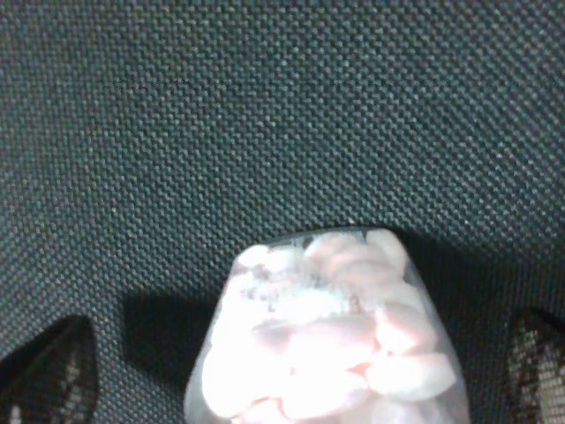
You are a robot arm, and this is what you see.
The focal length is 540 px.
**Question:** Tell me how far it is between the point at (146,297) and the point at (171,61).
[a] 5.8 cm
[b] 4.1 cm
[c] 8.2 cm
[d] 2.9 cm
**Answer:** [a]

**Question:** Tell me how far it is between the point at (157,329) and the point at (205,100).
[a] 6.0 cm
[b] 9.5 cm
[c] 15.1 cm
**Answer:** [a]

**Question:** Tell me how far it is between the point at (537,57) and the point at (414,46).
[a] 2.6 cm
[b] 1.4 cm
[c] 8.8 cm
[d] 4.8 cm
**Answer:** [a]

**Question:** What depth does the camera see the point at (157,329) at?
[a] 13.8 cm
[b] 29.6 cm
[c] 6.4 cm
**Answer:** [a]

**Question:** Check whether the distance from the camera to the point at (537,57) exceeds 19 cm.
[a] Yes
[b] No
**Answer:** [b]

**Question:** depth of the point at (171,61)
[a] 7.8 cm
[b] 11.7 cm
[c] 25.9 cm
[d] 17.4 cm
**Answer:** [b]

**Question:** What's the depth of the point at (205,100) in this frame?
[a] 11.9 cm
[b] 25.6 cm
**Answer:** [a]

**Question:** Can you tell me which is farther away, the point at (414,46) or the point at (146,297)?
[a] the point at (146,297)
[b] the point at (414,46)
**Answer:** [a]

